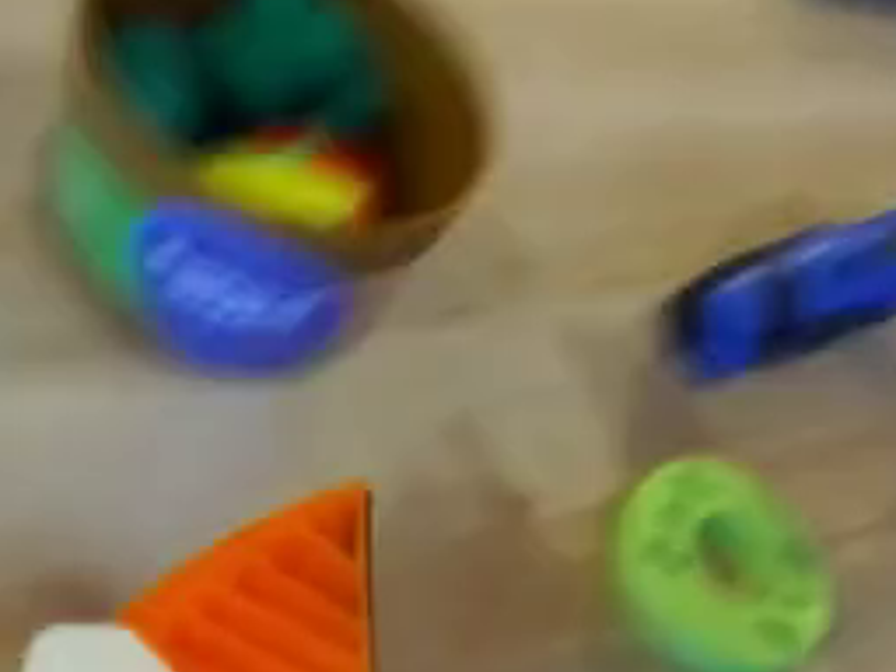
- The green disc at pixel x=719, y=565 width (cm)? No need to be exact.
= 9
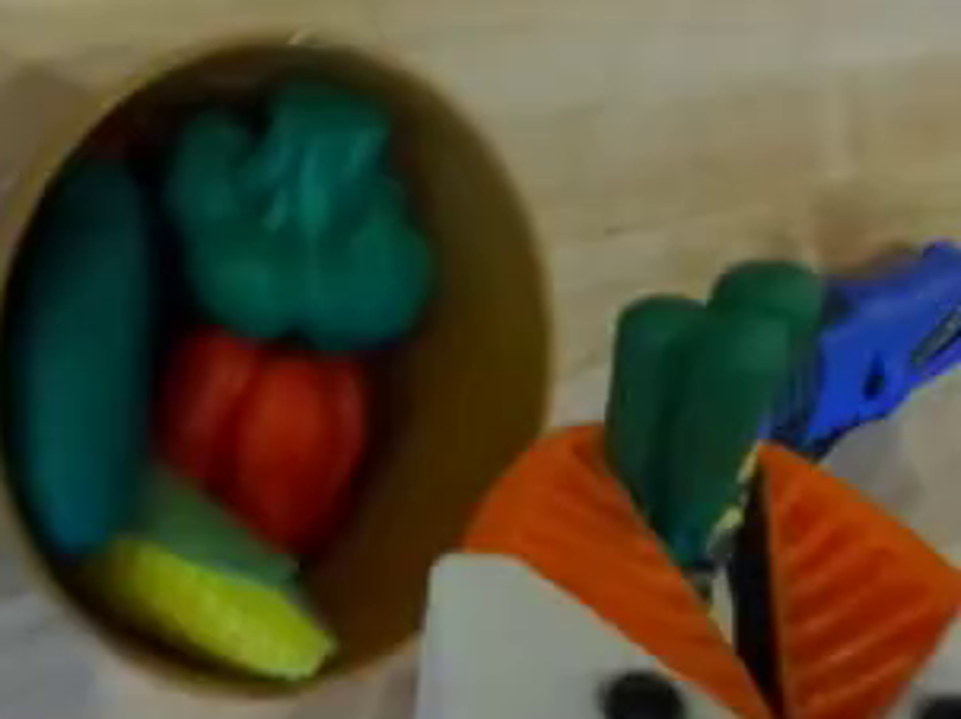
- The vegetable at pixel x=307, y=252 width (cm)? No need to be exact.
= 5
